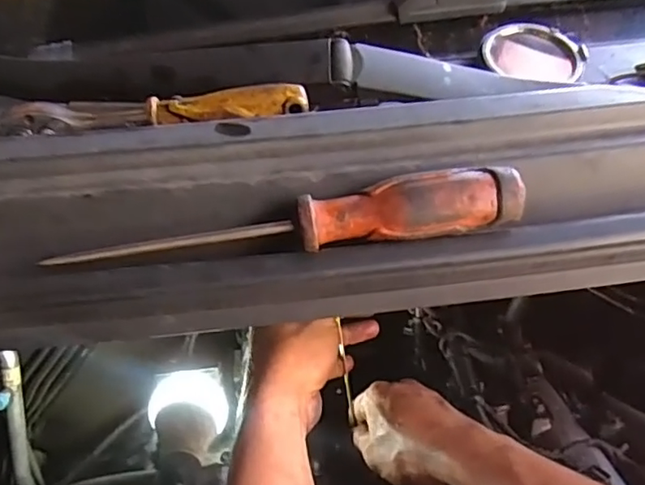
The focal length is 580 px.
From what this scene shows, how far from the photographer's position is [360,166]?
11.65 inches

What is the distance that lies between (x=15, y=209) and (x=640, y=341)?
0.70 m

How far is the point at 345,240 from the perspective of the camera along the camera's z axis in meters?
0.28

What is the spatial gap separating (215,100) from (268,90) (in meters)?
0.03

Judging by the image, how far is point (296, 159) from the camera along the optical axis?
30.2 cm

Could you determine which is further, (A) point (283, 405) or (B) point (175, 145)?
(A) point (283, 405)

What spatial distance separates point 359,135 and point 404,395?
22.1 cm

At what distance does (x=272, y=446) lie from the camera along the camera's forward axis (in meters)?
0.32

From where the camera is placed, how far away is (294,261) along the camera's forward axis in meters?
0.28

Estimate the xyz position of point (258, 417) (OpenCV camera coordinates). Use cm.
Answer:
(-3.7, 10.1, 33.3)

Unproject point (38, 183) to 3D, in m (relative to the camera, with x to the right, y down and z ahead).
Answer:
(-0.144, -0.030, 0.295)

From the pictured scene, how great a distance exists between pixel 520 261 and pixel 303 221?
109 mm

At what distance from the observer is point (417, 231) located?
27.3cm

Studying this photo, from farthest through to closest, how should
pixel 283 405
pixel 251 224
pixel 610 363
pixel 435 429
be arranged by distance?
pixel 610 363 > pixel 435 429 > pixel 283 405 > pixel 251 224

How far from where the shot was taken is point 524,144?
0.31 meters

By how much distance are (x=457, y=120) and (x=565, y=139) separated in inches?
2.25

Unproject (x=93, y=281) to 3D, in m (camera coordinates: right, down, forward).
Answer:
(-0.109, 0.019, 0.274)

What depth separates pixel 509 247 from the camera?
0.28 meters

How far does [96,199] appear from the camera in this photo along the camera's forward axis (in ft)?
0.93

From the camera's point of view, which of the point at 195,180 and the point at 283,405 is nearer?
the point at 195,180

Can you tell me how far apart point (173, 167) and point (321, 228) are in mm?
87

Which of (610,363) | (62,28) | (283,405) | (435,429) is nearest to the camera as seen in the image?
(283,405)

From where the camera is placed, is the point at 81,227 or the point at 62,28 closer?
the point at 81,227
